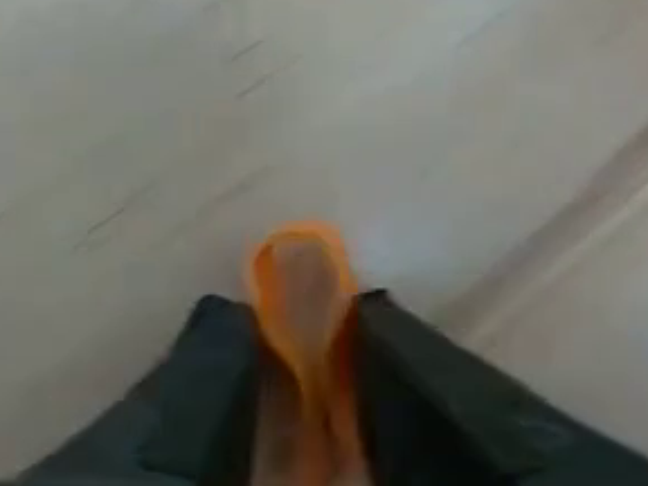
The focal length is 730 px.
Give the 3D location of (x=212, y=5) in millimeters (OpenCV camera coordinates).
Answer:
(-14, -30, 90)

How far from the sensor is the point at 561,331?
9.5cm

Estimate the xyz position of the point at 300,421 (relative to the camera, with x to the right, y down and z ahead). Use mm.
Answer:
(-3, 22, 90)

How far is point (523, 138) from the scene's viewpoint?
9.4 cm

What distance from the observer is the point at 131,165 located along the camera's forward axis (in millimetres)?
88

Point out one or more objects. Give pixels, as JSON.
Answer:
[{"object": "orange rubber band", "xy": [298, 289]}]

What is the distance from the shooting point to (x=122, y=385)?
89 millimetres

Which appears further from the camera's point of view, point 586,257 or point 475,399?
point 586,257

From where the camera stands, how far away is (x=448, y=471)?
7.1 cm

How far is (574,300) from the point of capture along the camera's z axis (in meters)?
0.10

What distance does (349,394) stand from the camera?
0.297 feet

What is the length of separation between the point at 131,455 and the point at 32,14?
0.06 meters

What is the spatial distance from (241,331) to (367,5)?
0.143 feet

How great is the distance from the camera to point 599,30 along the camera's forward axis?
94 mm

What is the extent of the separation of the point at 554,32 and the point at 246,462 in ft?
0.21

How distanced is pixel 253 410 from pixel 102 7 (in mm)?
54
